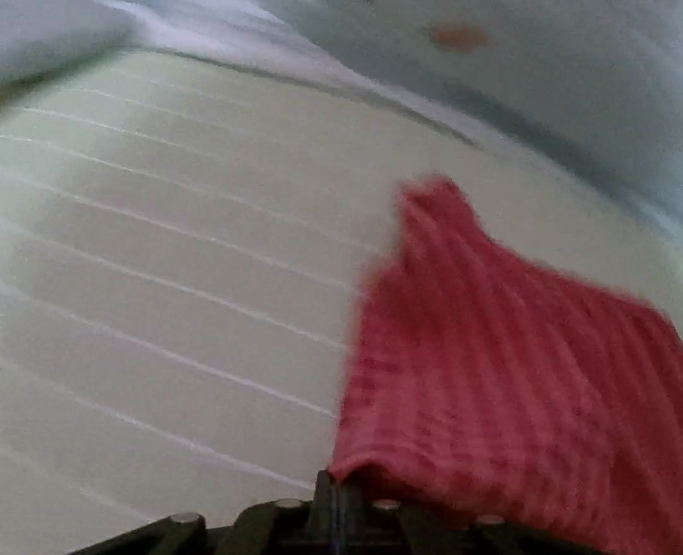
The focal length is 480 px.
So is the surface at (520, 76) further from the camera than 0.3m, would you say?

Yes.

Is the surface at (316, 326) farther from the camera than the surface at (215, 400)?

Yes.

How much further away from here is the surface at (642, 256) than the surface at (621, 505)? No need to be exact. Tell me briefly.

Roughly 0.21m farther from the camera.

